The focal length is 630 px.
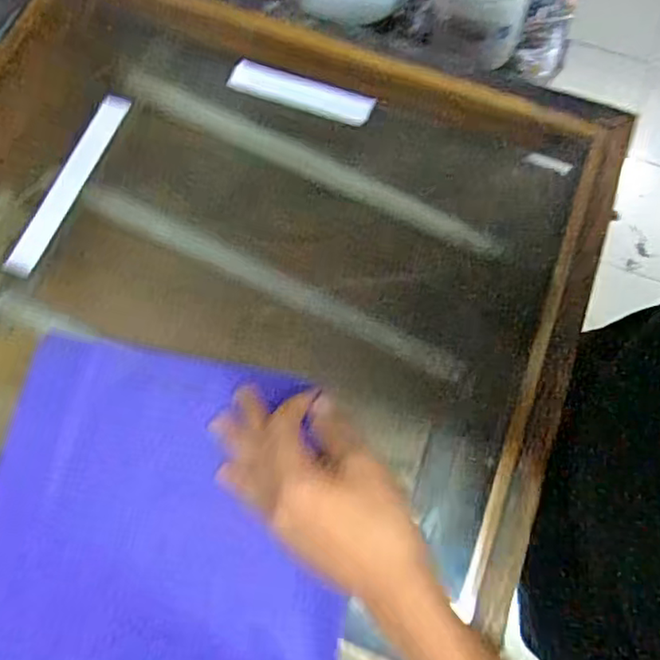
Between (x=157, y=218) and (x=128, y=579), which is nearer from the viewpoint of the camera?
(x=128, y=579)

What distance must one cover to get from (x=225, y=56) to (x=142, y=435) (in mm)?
368

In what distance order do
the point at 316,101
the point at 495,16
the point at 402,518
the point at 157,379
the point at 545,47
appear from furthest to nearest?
the point at 545,47 → the point at 495,16 → the point at 316,101 → the point at 157,379 → the point at 402,518

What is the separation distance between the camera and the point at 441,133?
581 millimetres

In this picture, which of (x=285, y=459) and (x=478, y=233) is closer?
(x=285, y=459)

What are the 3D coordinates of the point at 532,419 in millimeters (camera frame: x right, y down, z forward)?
(148, 65, 465)

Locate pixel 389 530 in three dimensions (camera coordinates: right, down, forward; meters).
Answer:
(0.034, 0.111, 0.369)

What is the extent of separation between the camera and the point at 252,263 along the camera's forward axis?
0.609 metres

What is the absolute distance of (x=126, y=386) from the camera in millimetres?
498

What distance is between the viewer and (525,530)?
0.458m

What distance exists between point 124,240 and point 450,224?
1.020 ft

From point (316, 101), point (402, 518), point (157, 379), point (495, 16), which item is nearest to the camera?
point (402, 518)

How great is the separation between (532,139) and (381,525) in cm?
37.7

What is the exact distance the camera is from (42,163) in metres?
0.651

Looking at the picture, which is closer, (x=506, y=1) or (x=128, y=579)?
(x=128, y=579)

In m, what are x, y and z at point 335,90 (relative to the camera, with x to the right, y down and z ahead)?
(0.005, -0.212, 0.542)

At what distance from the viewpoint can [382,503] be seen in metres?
0.373

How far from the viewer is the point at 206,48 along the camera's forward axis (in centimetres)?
60.9

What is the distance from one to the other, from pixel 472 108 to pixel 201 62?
0.905ft

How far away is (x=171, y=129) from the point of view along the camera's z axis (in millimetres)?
660

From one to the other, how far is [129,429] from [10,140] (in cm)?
33.5

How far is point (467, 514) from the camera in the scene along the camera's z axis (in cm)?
55.4

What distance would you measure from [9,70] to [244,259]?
289 millimetres
